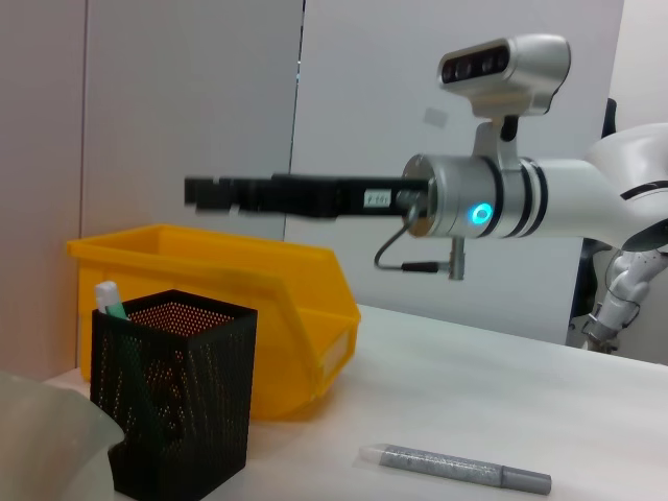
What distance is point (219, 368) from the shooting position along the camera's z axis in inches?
14.97

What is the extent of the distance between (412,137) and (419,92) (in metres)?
0.059

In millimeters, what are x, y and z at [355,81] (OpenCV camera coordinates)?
(39, -233, 868)

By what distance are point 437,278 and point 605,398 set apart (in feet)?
0.964

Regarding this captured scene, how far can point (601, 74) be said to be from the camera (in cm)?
77.8

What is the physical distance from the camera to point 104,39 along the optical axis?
538mm

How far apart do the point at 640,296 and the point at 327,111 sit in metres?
1.386

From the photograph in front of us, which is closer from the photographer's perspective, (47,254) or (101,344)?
(101,344)

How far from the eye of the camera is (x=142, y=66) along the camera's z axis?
23.10 inches

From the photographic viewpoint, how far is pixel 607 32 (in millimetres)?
771

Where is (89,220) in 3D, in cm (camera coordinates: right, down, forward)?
(-20.5, -2.8, 55.3)

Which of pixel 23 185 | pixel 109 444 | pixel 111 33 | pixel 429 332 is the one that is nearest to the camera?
pixel 109 444

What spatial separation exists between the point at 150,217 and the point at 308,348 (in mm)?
251

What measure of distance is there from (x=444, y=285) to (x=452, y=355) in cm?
18.1

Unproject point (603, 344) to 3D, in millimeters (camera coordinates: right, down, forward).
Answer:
(846, 282, 1961)

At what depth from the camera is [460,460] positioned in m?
0.445

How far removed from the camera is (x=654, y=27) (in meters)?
2.433

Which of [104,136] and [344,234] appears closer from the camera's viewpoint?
[104,136]

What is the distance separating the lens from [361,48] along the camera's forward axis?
2.821ft

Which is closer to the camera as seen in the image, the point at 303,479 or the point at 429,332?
the point at 303,479

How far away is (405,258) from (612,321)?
1.304 m

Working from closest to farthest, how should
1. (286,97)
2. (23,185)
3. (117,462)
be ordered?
(117,462) < (23,185) < (286,97)

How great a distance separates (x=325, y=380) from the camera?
0.498m
